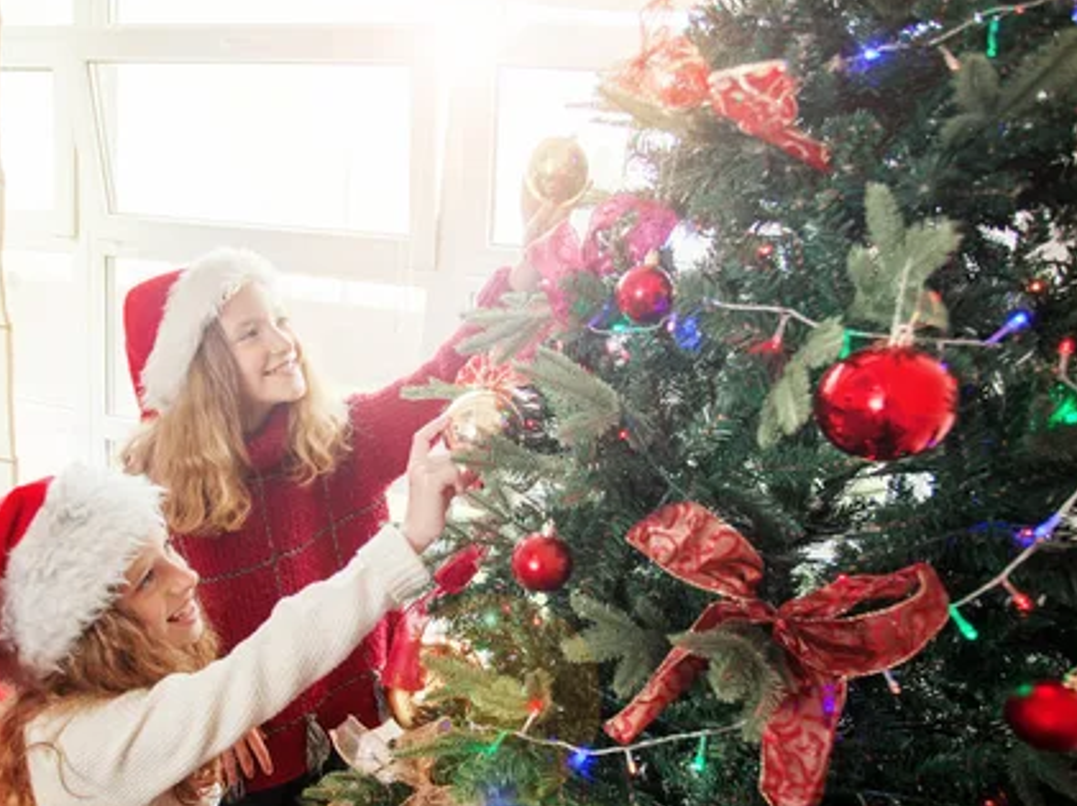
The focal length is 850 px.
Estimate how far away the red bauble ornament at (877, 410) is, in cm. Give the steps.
Edges: (813, 403), (957, 403)
Physical span ≈ 8.8 cm
Span in pixels = 957 − 813 = 144 px
Depth = focal length × physical span / span in pixels = 850 × 8.8 / 144 = 51.9 cm
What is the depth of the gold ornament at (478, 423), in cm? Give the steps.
Edges: (444, 418), (506, 418)
Physical span ≈ 6.8 cm
Span in pixels = 506 − 444 = 62 px
Depth = focal length × physical span / span in pixels = 850 × 6.8 / 62 = 93.2 cm
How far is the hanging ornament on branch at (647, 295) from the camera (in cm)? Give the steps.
Edges: (644, 264), (644, 326)
Physical span ≈ 5.3 cm
Span in pixels = 326 − 264 = 62 px
Depth = focal length × physical span / span in pixels = 850 × 5.3 / 62 = 72.7 cm
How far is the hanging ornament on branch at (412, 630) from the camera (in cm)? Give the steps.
Edges: (472, 543), (396, 722)
Physical span ≈ 22.9 cm
Span in pixels = √((472 − 396)² + (722 − 543)²) = 194 px
Depth = focal length × physical span / span in pixels = 850 × 22.9 / 194 = 100.3 cm
